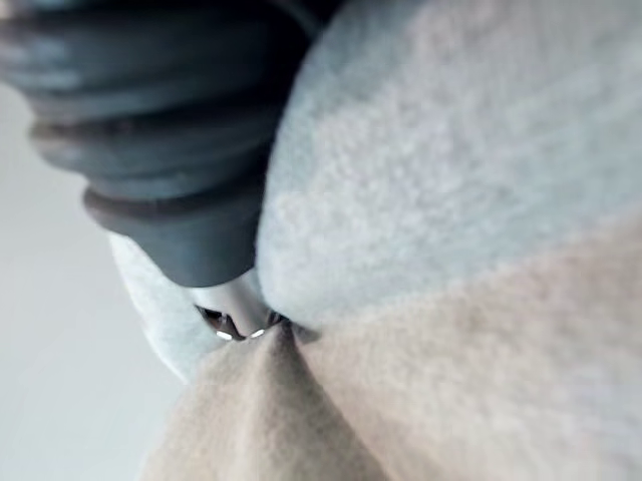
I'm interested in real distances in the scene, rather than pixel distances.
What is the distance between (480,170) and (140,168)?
70 millimetres

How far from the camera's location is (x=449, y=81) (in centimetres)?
5.2

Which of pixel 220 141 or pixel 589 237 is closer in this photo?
pixel 589 237

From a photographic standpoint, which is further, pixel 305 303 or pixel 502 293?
pixel 305 303

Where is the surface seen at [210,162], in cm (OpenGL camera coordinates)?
(-2.3, 2.0, -6.7)

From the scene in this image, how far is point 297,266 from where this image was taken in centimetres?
7.7

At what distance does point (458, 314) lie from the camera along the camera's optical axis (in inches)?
2.12

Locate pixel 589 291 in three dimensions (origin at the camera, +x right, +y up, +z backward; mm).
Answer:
(39, -6, -43)

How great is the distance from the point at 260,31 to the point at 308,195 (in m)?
0.03

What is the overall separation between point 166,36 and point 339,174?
3.9 centimetres

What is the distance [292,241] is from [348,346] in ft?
0.09

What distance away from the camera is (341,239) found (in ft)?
0.22

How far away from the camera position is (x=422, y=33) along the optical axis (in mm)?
49

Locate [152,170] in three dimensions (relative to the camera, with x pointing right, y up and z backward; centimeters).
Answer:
(-3.3, 1.7, -6.4)

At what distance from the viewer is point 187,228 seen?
0.07m

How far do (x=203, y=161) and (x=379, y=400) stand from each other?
63mm

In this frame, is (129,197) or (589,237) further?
(129,197)

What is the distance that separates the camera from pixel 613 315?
40 millimetres

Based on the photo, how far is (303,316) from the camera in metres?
0.08

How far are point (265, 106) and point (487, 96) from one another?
0.04 metres

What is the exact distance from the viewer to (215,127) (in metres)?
0.06
